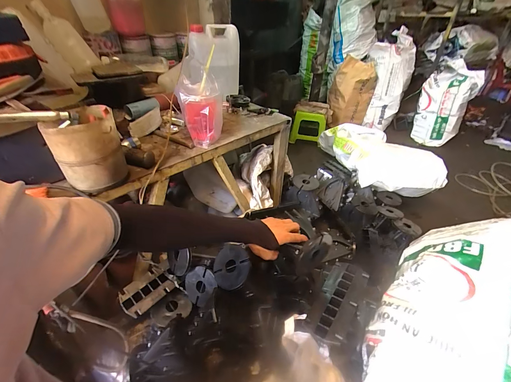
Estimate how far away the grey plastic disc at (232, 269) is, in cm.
65.7
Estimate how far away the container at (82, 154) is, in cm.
54.8
